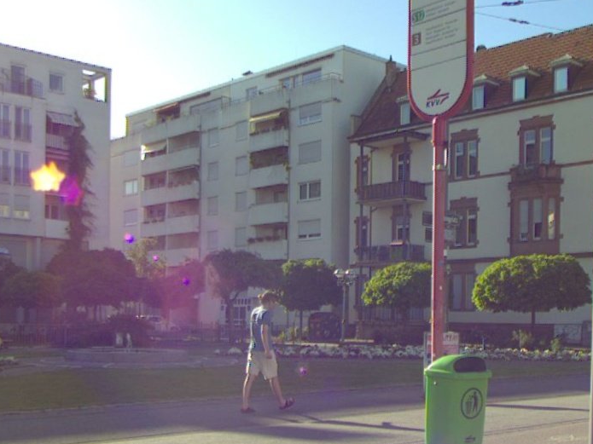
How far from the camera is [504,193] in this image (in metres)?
51.2

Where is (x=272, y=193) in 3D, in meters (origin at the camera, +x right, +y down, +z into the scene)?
(-1.94, -2.06, 67.38)

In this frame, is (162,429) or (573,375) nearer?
(162,429)

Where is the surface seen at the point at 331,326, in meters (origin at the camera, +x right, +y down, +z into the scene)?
(2.08, 6.20, 51.53)

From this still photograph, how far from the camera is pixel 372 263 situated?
57.9m

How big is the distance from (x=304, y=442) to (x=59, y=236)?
5112cm

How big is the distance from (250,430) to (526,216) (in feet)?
136

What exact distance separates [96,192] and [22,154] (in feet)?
20.4

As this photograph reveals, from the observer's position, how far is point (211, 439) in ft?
31.8

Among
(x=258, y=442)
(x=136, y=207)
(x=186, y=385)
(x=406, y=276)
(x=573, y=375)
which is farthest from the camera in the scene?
(x=136, y=207)

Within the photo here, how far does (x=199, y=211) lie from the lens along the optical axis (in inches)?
2838

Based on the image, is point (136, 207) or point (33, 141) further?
point (136, 207)

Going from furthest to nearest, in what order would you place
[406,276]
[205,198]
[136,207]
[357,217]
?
[136,207], [205,198], [357,217], [406,276]

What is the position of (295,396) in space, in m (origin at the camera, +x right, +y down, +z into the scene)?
(-0.02, 2.75, 13.68)

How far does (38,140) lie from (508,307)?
31641 millimetres

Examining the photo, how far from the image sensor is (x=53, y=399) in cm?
1345

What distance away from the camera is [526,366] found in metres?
24.0

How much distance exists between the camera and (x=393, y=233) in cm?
5684

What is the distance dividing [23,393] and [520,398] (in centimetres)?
907

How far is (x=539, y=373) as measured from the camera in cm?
2165

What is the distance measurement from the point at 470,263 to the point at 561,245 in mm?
6021

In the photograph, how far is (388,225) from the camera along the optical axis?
5718 centimetres

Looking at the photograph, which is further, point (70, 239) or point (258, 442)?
point (70, 239)
